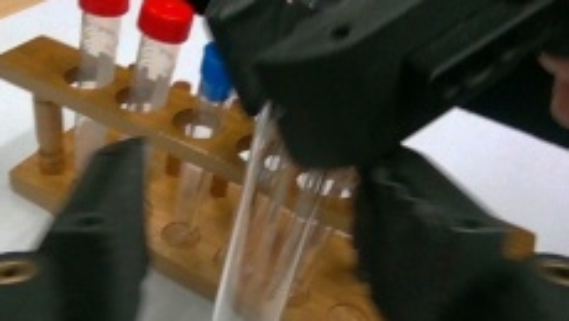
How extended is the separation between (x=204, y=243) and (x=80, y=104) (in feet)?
0.306

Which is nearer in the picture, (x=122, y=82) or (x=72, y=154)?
(x=122, y=82)

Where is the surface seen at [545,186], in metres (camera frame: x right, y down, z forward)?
(0.174, 0.018, 0.394)

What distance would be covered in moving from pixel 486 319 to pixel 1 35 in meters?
0.447

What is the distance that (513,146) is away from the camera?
0.426 m

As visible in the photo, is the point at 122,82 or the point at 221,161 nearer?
the point at 221,161

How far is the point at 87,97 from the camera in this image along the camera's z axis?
22.7 centimetres

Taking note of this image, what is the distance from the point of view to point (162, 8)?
0.200 metres

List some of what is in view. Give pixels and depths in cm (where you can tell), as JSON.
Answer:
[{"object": "wooden rack", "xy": [50, 62], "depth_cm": 24.2}, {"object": "tube", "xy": [248, 285]}]

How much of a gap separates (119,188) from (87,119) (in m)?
0.179

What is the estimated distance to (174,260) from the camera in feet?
0.845

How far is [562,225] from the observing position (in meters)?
0.362

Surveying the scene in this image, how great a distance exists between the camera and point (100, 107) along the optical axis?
22.4 centimetres

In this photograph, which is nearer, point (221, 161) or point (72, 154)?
point (221, 161)

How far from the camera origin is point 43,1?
523mm

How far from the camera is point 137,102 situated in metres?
0.226

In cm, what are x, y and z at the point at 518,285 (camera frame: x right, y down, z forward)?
(2.8, 1.5, 7.0)

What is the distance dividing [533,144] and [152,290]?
314 millimetres
